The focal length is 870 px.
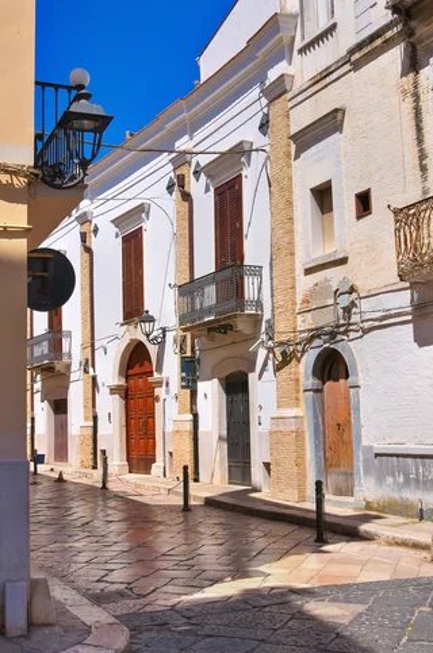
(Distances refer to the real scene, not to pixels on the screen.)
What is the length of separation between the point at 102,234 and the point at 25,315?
19.3 metres

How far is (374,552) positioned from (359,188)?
6.01 m

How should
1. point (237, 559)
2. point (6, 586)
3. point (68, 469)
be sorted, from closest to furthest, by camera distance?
point (6, 586) < point (237, 559) < point (68, 469)

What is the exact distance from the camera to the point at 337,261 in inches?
563

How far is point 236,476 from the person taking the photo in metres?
18.1

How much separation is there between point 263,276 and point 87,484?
7.59 metres

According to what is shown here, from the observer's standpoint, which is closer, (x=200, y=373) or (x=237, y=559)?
(x=237, y=559)

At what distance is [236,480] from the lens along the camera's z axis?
59.2 feet

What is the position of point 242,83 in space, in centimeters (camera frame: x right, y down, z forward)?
(54, -496, 1770)

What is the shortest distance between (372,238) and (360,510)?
4.17 metres

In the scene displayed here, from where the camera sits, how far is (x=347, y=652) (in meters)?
5.77

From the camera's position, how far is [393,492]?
41.9 feet

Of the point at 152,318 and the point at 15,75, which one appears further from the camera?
the point at 152,318

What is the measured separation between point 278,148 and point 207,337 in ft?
14.7

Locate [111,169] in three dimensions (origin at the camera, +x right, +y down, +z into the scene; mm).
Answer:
(-2920, -4371, 24224)

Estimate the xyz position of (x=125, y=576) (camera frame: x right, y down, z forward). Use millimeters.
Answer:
(-937, 2568, 8995)

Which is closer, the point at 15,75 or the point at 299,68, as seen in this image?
the point at 15,75

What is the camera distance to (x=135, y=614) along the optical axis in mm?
7242

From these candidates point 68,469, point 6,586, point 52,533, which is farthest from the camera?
point 68,469

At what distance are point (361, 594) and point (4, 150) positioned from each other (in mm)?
4760

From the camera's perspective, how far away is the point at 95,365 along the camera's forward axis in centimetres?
2531

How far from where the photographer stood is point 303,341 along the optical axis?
15.2m

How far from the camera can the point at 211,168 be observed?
18806mm
